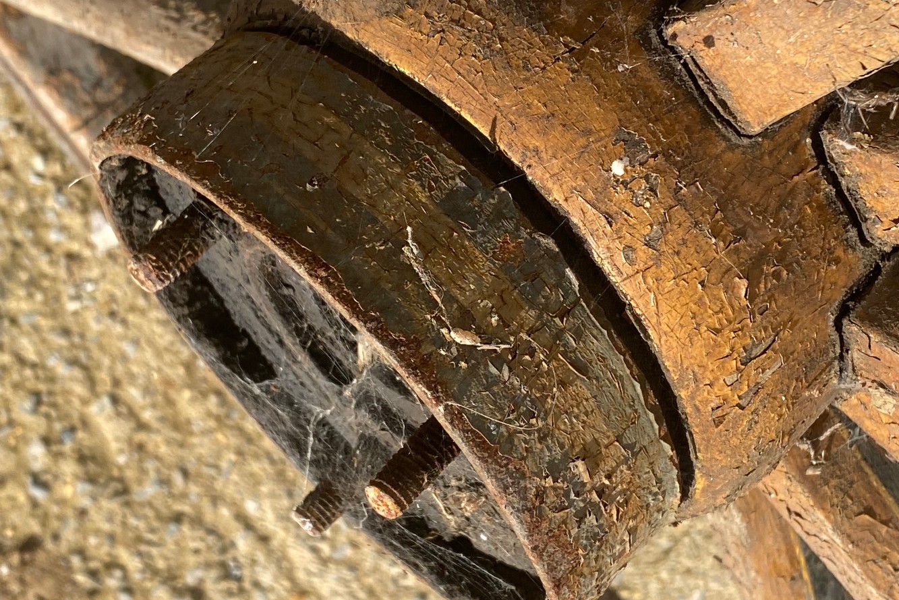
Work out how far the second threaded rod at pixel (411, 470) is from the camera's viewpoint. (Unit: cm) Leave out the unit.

46.8

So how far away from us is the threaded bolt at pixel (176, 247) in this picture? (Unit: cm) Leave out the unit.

50.7

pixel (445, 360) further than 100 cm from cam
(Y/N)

N

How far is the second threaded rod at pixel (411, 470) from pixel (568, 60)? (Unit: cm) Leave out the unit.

12.3

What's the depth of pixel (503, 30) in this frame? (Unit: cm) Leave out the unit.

46.3

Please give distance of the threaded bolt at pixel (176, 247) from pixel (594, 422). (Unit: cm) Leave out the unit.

14.1

